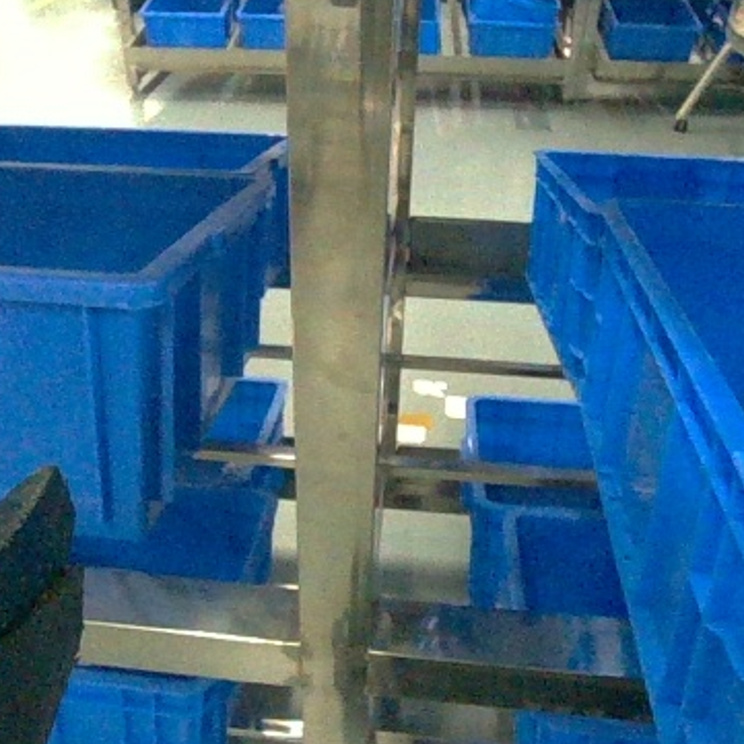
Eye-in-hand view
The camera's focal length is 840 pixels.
so is the dark-blue crate seen at 40,316 left of the tool tip or what
Return a boolean.

True

How far forward is the dark-blue crate seen at 40,316, measured from the fingertips along where the gripper points, in centimeters? Round it. Tell me briefly.

The dark-blue crate seen at 40,316: 32 centimetres.

